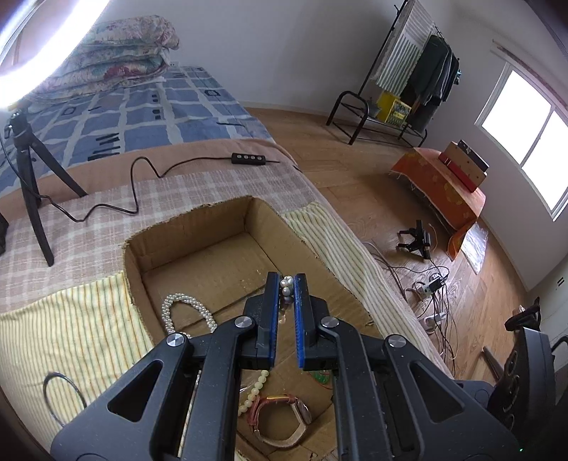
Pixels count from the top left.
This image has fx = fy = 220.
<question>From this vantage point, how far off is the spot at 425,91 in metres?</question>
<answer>1.399 meters</answer>
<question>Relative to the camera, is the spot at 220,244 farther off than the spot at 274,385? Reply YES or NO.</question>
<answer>YES</answer>
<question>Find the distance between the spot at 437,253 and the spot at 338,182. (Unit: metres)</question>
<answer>0.731 meters</answer>
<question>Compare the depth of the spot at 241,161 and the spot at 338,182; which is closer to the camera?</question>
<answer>the spot at 241,161</answer>
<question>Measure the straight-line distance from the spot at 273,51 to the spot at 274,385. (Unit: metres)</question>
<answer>1.725 meters</answer>
